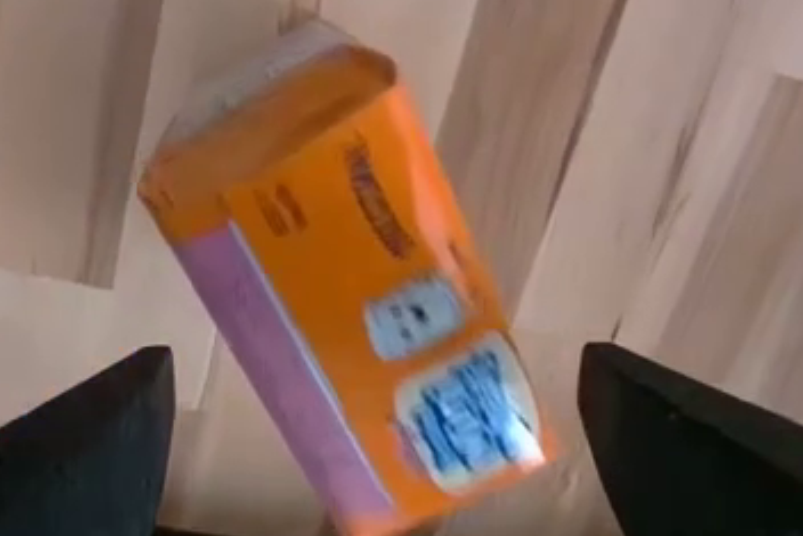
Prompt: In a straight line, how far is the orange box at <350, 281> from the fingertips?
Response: About 0.015 m from the orange box at <350, 281>.

